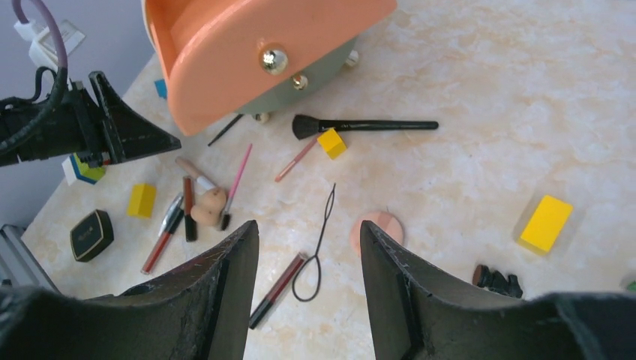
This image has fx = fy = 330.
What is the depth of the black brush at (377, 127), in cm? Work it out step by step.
Actual size ≈ 19.0 cm
Edges: (292, 127), (438, 127)
Size in pixels = 438 − 292 = 146 px
Distance = focal length × actual size / size in pixels = 330 × 19.0 / 146 = 42.9 cm
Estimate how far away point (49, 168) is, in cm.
64.5
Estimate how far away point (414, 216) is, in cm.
36.6
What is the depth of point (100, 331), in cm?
4.4
